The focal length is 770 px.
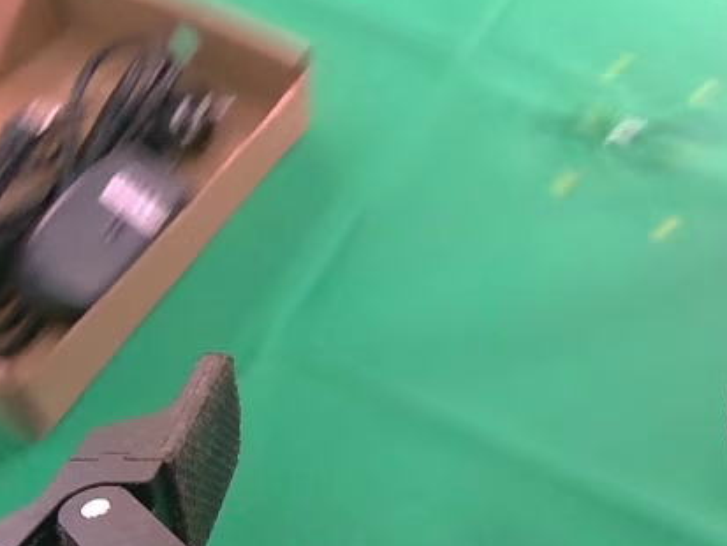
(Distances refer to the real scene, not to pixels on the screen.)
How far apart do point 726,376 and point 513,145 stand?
19.8cm

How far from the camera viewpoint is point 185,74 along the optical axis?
0.514 m

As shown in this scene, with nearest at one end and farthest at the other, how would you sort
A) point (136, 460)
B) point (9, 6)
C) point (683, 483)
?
point (136, 460)
point (683, 483)
point (9, 6)

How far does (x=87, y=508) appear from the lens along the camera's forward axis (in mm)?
107

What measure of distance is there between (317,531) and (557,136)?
11.78 inches

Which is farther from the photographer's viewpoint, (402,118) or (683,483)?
(402,118)

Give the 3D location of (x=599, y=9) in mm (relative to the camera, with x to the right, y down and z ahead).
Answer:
(182, -201, 587)

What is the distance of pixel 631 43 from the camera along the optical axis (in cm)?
56.3

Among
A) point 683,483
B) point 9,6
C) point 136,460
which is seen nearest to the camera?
point 136,460

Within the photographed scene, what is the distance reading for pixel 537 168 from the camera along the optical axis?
1.585ft

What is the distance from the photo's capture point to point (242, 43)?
475 millimetres

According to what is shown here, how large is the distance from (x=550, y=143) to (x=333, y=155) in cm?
14.0

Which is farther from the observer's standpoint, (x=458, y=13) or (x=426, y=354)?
(x=458, y=13)

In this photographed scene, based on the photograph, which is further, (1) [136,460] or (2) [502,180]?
(2) [502,180]

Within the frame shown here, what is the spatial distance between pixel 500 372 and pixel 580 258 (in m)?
0.095

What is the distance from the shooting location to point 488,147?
0.494 m

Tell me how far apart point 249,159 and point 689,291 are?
0.261 m

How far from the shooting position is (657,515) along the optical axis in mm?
346

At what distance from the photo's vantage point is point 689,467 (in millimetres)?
361

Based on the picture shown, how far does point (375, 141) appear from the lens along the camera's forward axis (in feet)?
1.624

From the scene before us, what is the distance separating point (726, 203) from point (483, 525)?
0.879 ft

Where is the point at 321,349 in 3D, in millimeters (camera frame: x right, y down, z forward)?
(-21, 40, 402)

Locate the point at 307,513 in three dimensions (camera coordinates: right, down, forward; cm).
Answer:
(-2.5, 11.1, 34.9)
